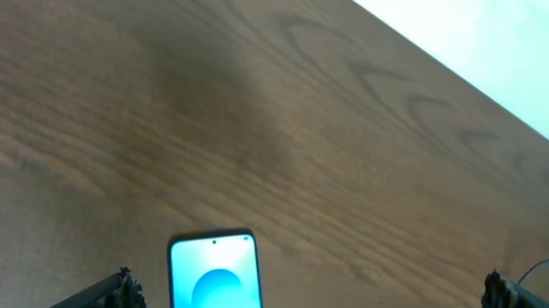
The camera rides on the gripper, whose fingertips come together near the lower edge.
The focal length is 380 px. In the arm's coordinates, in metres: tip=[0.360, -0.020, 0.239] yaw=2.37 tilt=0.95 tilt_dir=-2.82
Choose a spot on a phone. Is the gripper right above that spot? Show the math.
Phone: pixel (212, 258)
Where the gripper would land: (142, 300)
Offset right in the picture ≈ 0.050 m
Offset up in the picture ≈ 0.035 m
Picture right, in the arm's axes = (cos(yaw), sin(yaw)) = (cos(2.37), sin(2.37)) = (-0.717, 0.697)
Picture up, in the arm's axes = (-sin(yaw), cos(yaw)) = (-0.697, -0.717)
Move = offset right · picture right + offset up · picture up = 0.050 · (-0.717, 0.697) + 0.035 · (-0.697, -0.717) = (-0.060, 0.010) m
Target = tip + move = (0.360, -0.020) + (-0.060, 0.010) = (0.300, -0.010) m
Length of the move = √((-0.060)² + 0.010²) = 0.061 m
Lined up (within 0.02 m)? 0.061 ≥ 0.02, so no
